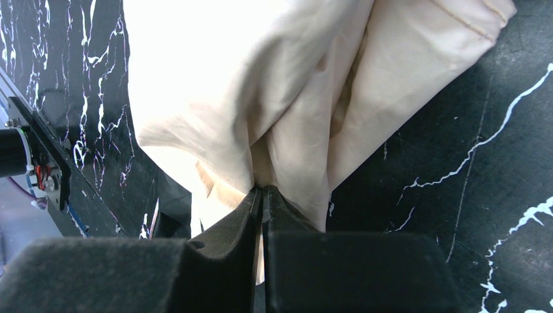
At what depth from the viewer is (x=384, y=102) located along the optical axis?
4.22 inches

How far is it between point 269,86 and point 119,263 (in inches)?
3.04

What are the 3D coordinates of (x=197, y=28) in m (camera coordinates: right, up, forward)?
(-0.027, 0.045, 0.096)

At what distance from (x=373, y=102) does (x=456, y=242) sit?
0.062 metres

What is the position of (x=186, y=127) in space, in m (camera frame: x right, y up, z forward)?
(-0.036, 0.013, 0.113)

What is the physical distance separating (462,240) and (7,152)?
46.7 centimetres

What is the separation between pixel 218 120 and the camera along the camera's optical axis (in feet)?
0.337

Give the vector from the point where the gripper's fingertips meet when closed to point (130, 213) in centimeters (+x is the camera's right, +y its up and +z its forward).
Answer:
(-12.5, -3.2, 10.7)

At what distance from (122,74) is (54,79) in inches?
5.97

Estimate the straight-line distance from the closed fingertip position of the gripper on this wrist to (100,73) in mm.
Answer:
201

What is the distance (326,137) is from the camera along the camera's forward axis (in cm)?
11.6

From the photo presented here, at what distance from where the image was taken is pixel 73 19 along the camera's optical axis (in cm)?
26.2

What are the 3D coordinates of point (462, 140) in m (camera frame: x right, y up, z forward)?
(0.066, 0.007, 0.100)

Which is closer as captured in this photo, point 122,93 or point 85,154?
point 122,93

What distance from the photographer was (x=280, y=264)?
36 millimetres

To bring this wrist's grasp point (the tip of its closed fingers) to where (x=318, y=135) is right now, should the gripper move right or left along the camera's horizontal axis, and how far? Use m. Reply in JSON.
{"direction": "right", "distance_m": 0.024}

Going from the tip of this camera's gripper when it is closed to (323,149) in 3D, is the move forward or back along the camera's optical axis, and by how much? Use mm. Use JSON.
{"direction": "back", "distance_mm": 32}

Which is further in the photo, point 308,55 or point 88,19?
point 88,19

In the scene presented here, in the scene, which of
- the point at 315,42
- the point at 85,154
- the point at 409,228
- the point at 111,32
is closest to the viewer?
the point at 315,42

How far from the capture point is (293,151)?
116 millimetres

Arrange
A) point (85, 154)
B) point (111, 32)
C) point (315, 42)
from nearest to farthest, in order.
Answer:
point (315, 42) < point (111, 32) < point (85, 154)

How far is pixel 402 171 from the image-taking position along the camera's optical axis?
113 millimetres

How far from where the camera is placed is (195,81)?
0.102m

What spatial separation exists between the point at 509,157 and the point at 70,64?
35.6 cm

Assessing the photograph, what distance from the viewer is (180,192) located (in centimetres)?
20.2
